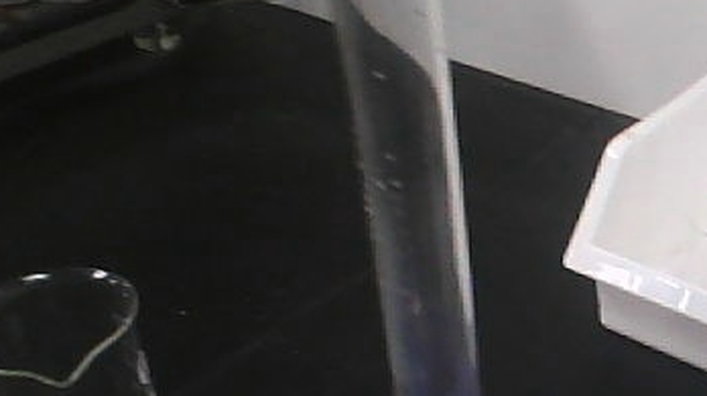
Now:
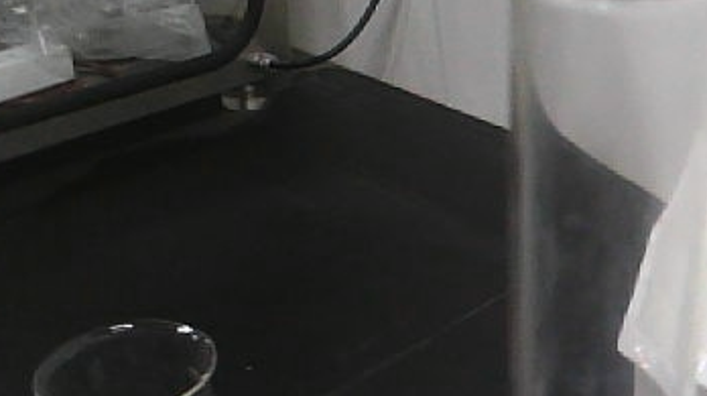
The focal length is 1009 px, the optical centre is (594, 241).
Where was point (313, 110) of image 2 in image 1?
[230, 46]
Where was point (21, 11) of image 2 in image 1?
out of view
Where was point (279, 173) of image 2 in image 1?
[199, 113]
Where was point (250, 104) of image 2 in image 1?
[165, 43]
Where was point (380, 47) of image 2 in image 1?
out of view
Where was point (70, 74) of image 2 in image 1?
out of view
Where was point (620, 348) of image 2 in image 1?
moved
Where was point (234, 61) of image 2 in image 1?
out of view
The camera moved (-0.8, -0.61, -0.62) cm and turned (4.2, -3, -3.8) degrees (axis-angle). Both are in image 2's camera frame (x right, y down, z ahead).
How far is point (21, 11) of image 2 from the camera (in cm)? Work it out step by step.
Match in image 1: out of view, so can't triangulate
Depth by eye ≈ 79.9 cm
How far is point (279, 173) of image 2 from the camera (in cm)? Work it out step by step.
Match in image 1: (199, 113)
Lens distortion: small
Without the rotation = (199, 113) rotated by (-4.2, 3, 3.8) degrees = (268, 166)
Disparity in x = 268 - 279 = -11 px
Pixels from centre = 268 - 594 = -326 px
Depth = (focal length * move right - pixels from centre * move ahead) / disparity = (1009 * (-0.8) - (-326) * (-0.62)) / (-11) = (-807.2 - 202.12) / (-11) = -1009.32 / (-11) = 91.8 cm
